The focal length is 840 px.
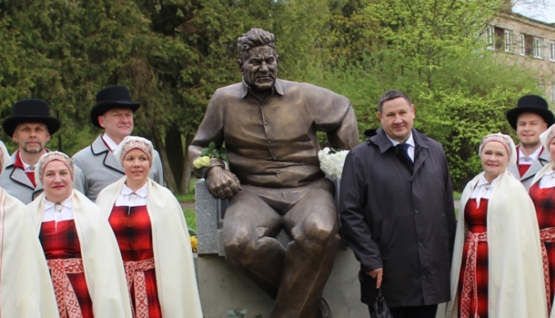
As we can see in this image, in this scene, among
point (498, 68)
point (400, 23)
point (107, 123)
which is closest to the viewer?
point (107, 123)

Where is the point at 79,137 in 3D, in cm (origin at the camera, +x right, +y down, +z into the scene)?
(-739, -76, 3252)

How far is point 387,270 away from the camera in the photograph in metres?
5.05

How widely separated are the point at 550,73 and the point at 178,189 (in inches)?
469

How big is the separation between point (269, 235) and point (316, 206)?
35 centimetres

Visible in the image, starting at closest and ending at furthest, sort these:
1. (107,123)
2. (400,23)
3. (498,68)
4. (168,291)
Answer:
(168,291) < (107,123) < (498,68) < (400,23)

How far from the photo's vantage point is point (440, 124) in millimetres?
17898

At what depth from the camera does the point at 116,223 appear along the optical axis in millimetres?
4948

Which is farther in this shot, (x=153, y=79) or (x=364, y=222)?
(x=153, y=79)

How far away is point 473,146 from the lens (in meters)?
18.0

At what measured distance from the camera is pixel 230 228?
5208 millimetres

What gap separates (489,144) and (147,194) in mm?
2109

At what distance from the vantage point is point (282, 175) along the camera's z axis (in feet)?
18.6

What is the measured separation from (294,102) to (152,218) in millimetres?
1362

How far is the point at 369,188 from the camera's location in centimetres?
513

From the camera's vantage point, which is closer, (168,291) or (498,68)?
(168,291)

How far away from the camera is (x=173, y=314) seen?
494 cm

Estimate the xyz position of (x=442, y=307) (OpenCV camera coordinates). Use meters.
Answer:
(1.32, 1.19, 6.60)

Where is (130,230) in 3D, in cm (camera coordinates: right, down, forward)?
(-85, 42, 494)

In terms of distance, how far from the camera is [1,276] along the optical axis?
170 inches

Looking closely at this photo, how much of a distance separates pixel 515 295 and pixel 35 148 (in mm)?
3222

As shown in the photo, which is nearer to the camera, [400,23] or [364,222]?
[364,222]

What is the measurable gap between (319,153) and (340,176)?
34 cm
